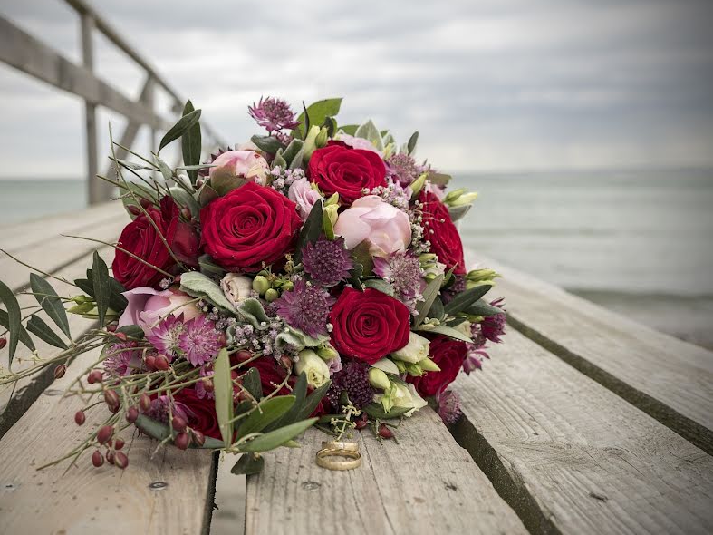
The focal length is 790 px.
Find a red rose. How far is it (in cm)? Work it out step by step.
Position in the image: (249, 228)
Edge pixels: (201, 240), (298, 215)
Apparent span = √((298 − 201)² + (240 − 215)²) = 100 px
Physical span ≈ 5.8 cm
Depth = focal length × physical span ÷ apparent span = 790 × 5.8 ÷ 100 = 45.8 cm
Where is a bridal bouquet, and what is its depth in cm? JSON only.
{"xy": [259, 297], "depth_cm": 46.8}
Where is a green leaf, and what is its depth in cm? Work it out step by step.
Position in the image: (224, 395)
Edge pixels: (221, 350), (226, 447)
Apparent span = √((226 − 221)² + (447 − 350)²) = 97 px
Physical span ≈ 4.8 cm
Depth = focal length × physical span ÷ apparent span = 790 × 4.8 ÷ 97 = 39.1 cm
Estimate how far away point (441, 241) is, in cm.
51.3
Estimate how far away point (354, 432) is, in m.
0.47
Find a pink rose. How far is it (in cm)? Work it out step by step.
Position in the image: (156, 306)
Edge pixels: (124, 309), (196, 303)
Apparent span = √((196 − 124)² + (309 − 303)²) = 72 px
Physical span ≈ 4.2 cm
Depth = focal length × physical span ÷ apparent span = 790 × 4.2 ÷ 72 = 46.1 cm
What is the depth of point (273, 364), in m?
0.46
